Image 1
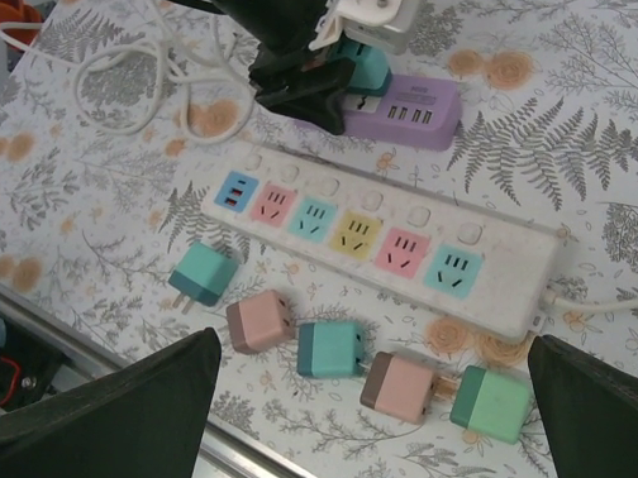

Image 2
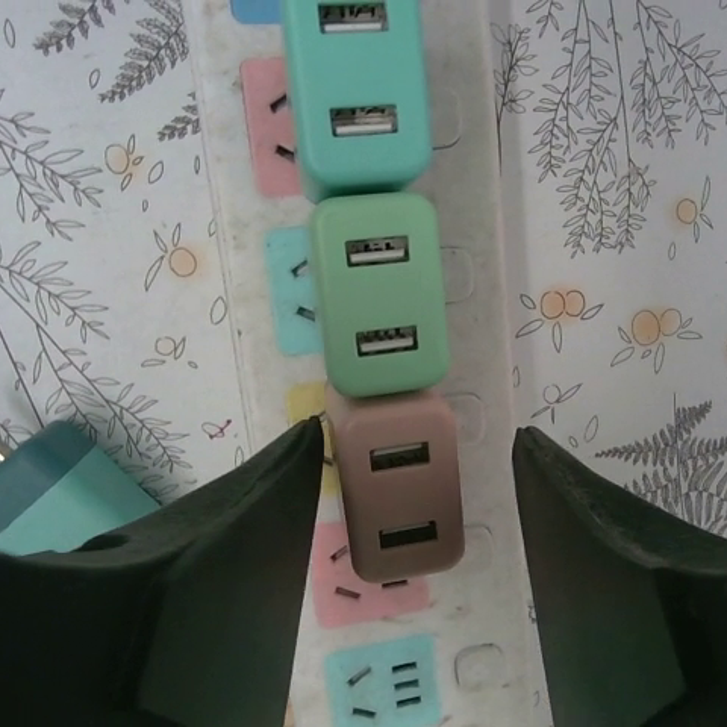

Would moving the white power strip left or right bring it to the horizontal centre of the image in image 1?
Left.
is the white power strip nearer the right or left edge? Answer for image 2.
Right.
